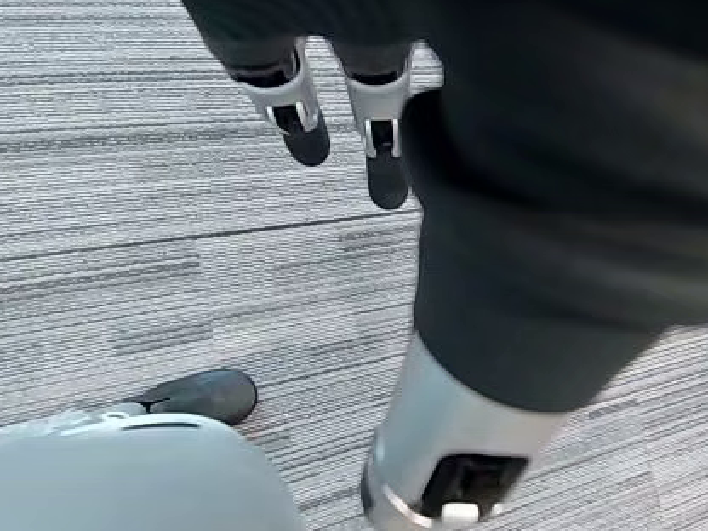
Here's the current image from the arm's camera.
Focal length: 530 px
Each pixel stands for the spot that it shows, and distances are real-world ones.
The Euclidean distance from the spot at pixel x=489, y=194 to the spot at pixel x=371, y=67 measures 78 millimeters.
From the look of it, the spot at pixel x=480, y=382 is 75 millimeters from the camera.
The spot at pixel x=649, y=428 is at a depth of 682 millimeters.
The spot at pixel x=371, y=67 lies at roughly 127 millimeters from the camera.
Measured from the camera, the spot at pixel x=489, y=194 is 59 millimeters away.
The distance of the spot at pixel x=632, y=261 from the spot at pixel x=570, y=521 is about 722 millimeters.
The spot at pixel x=91, y=264 appears at a camera distance of 598 millimeters.
